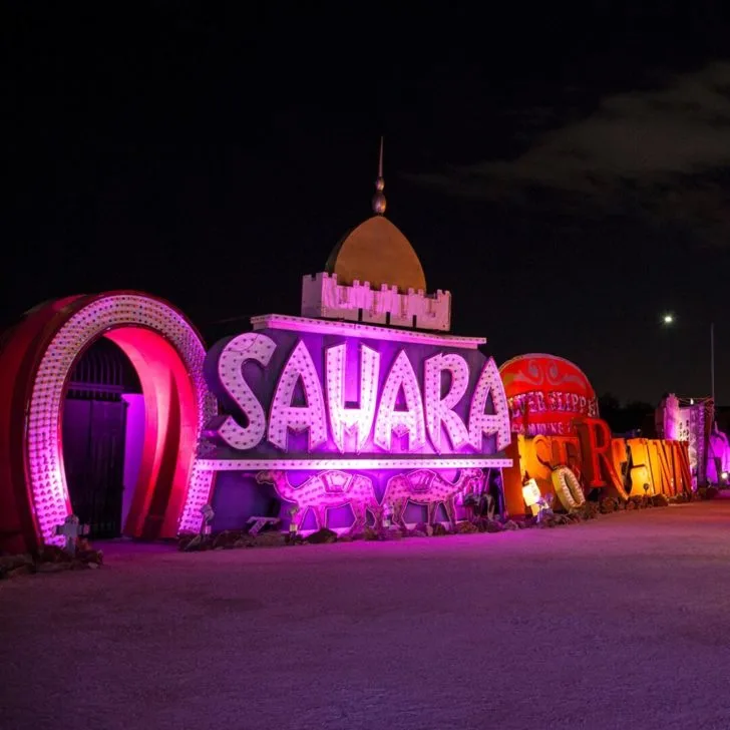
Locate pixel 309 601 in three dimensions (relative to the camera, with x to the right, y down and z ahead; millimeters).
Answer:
(-602, 2555, 9938)

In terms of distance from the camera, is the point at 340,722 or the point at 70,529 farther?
the point at 70,529

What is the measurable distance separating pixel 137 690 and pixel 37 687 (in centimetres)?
70

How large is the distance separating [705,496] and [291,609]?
24.8m

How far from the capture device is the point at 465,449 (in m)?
19.8

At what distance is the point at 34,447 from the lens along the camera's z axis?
13.2m

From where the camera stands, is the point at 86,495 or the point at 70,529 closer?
the point at 70,529

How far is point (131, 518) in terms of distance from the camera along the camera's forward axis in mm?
16797

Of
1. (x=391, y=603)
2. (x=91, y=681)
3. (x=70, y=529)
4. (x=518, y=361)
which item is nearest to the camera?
(x=91, y=681)

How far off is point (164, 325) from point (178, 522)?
11.3 feet

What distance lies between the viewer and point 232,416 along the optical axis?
1599 centimetres

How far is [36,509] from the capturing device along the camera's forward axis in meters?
13.0

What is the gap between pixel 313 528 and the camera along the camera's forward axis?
17344 mm

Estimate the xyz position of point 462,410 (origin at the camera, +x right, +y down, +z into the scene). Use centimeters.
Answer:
(213, 100, 2003)

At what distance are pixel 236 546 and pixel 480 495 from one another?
6774 mm

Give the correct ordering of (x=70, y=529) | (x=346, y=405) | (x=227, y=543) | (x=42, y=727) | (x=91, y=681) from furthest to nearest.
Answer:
(x=346, y=405)
(x=227, y=543)
(x=70, y=529)
(x=91, y=681)
(x=42, y=727)

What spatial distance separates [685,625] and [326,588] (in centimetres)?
407

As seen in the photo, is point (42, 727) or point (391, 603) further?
point (391, 603)

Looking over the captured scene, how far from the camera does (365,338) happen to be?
1841 cm

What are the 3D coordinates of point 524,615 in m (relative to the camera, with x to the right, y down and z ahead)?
(1.62, 2.53, 9.28)

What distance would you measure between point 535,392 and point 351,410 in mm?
8698

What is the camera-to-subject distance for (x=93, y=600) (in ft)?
32.1

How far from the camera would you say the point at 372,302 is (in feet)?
62.2
